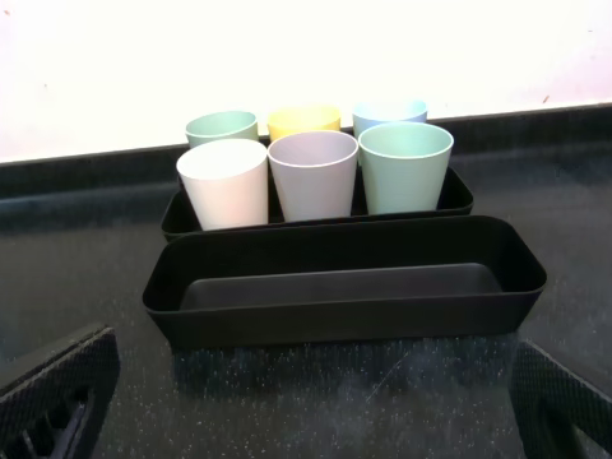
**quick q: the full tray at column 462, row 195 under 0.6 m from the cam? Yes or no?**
yes

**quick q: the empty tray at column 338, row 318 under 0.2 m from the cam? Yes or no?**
no

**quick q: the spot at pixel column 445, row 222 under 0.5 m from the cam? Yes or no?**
yes

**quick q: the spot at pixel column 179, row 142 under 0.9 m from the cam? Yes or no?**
yes

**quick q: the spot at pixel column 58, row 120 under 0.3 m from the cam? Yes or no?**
no

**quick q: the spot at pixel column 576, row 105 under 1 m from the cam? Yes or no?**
yes

